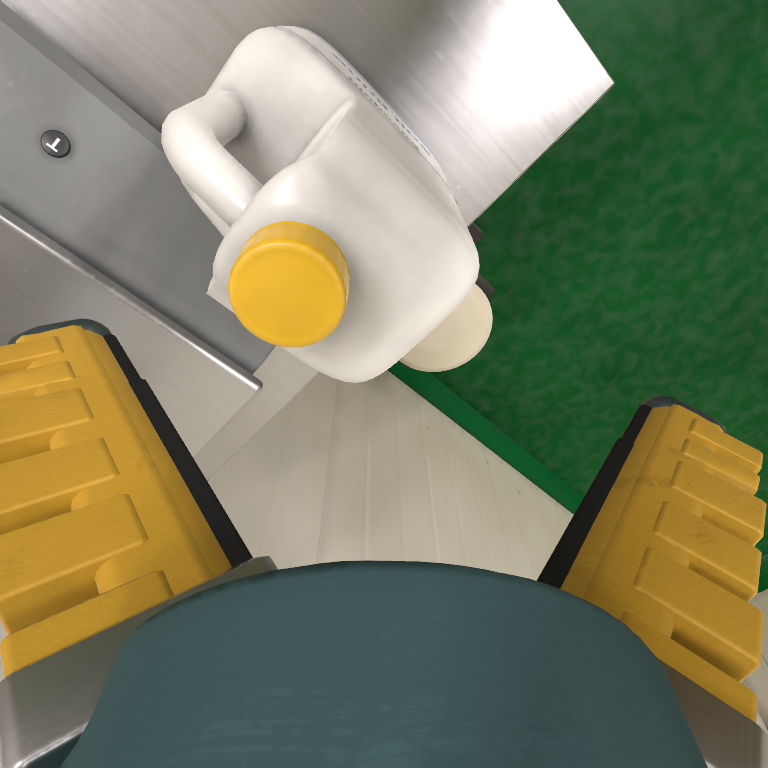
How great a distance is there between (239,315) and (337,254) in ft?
0.152

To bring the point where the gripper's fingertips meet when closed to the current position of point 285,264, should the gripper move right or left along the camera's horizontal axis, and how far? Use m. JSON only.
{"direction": "left", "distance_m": 0.037}

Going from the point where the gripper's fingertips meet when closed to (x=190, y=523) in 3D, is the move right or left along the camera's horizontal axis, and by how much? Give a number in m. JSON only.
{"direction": "left", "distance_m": 0.025}

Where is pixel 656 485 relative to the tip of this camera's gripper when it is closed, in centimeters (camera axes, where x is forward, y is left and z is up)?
(-3.1, -4.7, -1.0)

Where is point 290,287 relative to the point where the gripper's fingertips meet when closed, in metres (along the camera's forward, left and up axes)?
(0.079, 0.036, 0.045)

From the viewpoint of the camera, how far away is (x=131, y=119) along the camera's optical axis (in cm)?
37.9

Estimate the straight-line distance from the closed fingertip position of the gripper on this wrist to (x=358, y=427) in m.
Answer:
1.054

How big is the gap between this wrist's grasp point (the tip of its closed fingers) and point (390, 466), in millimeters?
1057

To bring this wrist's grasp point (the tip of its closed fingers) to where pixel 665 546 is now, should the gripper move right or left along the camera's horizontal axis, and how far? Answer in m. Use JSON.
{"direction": "right", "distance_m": 0.043}

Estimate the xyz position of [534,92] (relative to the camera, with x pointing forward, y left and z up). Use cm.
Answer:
(39.6, -11.8, 22.8)

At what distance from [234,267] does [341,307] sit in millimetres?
43

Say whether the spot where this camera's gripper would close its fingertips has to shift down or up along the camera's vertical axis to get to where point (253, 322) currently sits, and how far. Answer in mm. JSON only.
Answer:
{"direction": "up", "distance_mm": 32}

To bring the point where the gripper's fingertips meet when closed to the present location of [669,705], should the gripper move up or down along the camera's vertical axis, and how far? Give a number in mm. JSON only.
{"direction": "down", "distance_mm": 22}

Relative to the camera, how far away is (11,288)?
374 mm

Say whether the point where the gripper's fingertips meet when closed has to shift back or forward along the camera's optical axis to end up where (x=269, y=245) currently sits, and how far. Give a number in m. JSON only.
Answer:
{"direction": "forward", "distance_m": 0.069}

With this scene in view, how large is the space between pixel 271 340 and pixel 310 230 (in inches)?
1.86

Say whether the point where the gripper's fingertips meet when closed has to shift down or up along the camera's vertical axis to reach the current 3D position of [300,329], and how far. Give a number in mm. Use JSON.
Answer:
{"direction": "up", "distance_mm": 29}

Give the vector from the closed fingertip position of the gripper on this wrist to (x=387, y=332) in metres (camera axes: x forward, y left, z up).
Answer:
(0.146, -0.002, 0.034)

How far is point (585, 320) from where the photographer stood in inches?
60.05

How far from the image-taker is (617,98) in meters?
1.189
